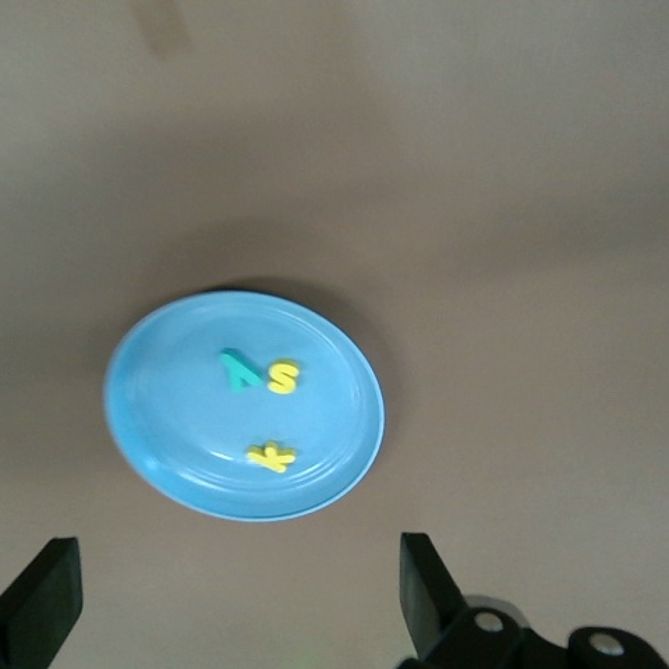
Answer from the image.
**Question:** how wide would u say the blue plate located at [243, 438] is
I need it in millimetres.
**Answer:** ~196 millimetres

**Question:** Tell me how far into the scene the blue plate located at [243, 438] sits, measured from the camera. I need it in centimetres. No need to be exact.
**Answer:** ~41 centimetres

